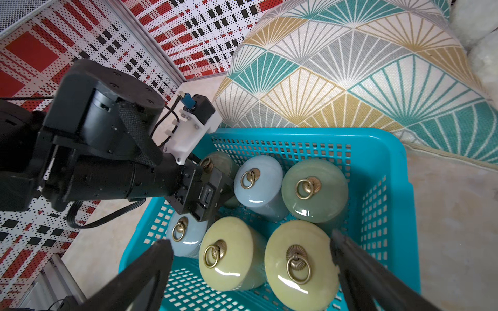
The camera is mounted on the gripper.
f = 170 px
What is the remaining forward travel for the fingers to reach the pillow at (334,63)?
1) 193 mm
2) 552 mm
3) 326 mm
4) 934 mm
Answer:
1
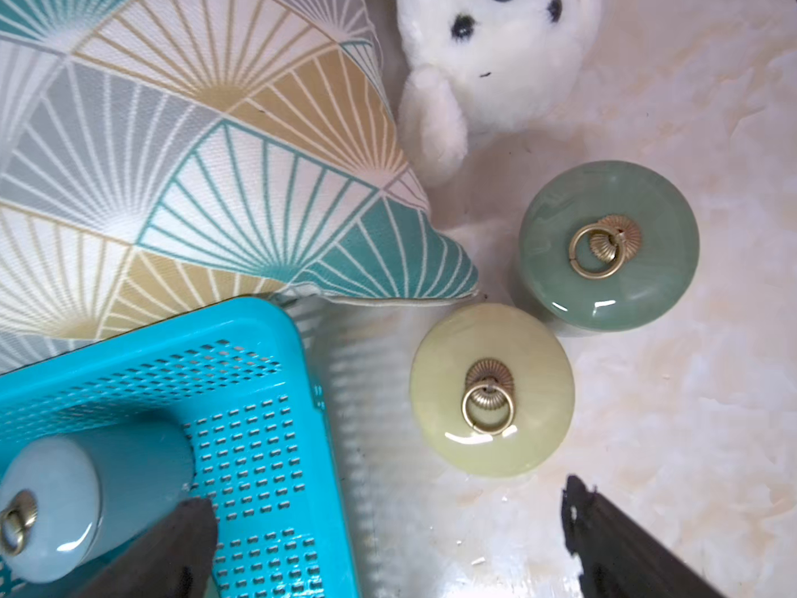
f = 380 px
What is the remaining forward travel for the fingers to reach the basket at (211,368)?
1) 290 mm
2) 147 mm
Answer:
2
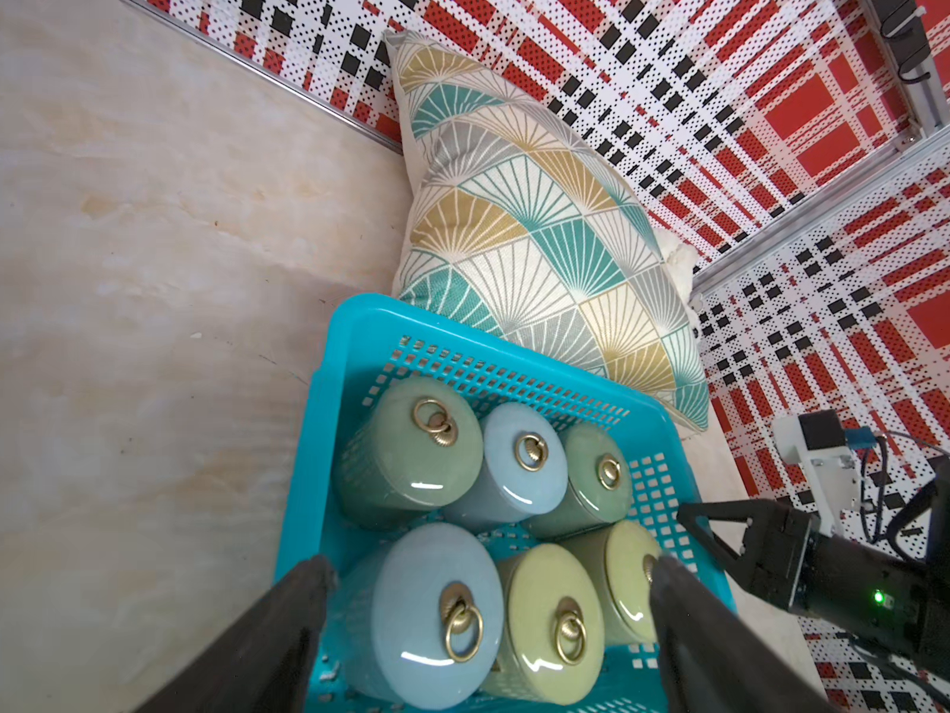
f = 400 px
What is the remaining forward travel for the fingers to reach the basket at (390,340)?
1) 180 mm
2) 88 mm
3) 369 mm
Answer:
1
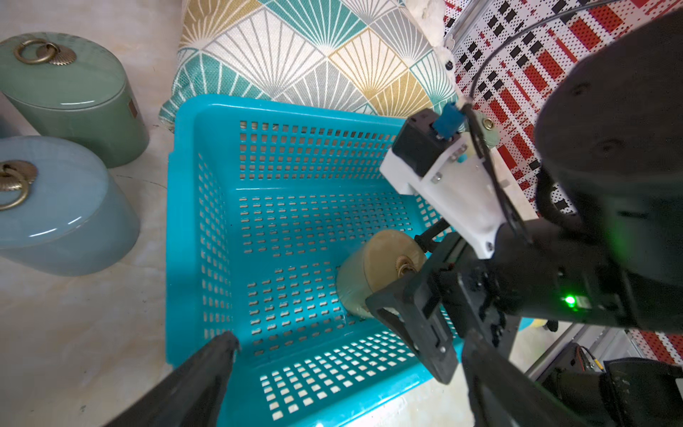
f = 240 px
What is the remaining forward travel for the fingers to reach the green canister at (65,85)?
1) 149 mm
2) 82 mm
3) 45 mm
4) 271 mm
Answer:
1
